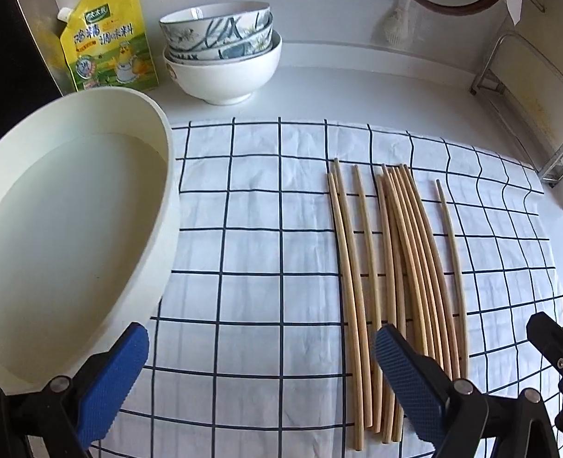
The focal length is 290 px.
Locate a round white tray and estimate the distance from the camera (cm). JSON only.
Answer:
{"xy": [46, 251], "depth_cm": 18.9}

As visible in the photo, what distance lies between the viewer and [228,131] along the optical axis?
277 millimetres

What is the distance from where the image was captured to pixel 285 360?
18.8 centimetres

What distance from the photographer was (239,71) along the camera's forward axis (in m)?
0.252

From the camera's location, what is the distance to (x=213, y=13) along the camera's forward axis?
0.262 m

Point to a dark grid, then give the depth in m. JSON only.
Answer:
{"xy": [262, 260], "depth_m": 0.224}

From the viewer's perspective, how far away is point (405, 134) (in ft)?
0.910

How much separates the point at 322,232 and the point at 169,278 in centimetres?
13.0

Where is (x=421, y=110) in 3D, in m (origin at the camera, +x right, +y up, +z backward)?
(0.204, 0.172, -0.350)

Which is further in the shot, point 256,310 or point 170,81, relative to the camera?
point 170,81

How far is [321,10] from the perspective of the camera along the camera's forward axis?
305 mm

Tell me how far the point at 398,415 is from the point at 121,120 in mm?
363

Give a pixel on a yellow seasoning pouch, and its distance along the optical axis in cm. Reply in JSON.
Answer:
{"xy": [107, 42], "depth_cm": 27.0}

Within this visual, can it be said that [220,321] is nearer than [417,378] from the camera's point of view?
No

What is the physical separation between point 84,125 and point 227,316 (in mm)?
260

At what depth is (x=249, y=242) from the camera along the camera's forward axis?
0.758 feet

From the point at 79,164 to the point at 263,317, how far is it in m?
0.241

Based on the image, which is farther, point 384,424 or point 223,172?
point 223,172

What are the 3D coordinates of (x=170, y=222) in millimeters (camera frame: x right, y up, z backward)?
(-69, 4, -166)

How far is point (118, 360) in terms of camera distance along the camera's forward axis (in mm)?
77
